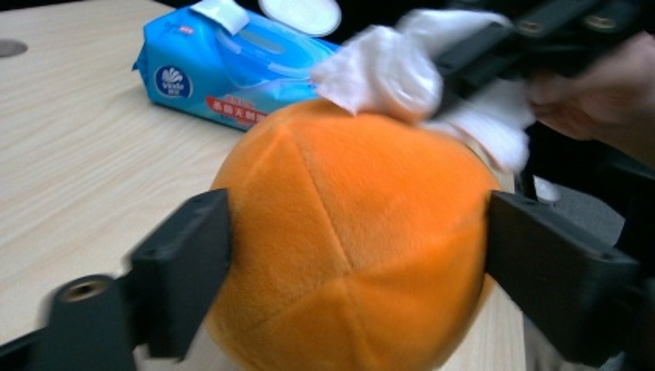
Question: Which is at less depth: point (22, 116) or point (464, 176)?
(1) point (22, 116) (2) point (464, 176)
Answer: 2

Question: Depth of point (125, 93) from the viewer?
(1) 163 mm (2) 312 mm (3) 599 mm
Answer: 2

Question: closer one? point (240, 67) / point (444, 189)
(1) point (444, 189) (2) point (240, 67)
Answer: 1

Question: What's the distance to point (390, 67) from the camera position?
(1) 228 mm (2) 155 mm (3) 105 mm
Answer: 3

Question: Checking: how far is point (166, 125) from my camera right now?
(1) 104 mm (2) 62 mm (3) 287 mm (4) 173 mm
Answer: 3

